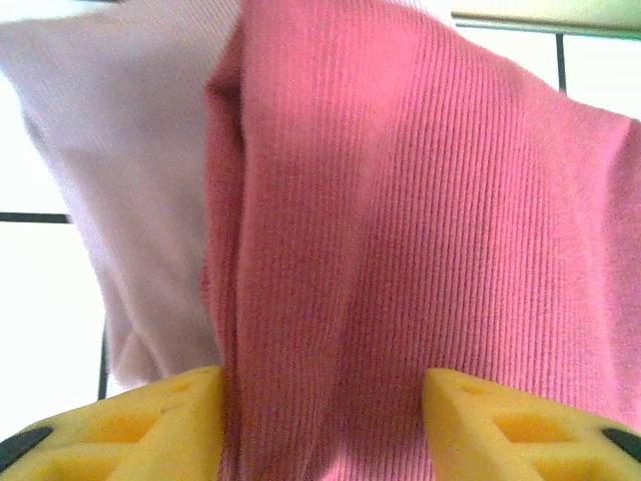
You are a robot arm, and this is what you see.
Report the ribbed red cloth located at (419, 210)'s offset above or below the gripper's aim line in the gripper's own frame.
1.5 in up
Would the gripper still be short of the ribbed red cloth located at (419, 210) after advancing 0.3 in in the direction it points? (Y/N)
Y
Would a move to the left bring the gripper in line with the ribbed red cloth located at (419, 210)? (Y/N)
N
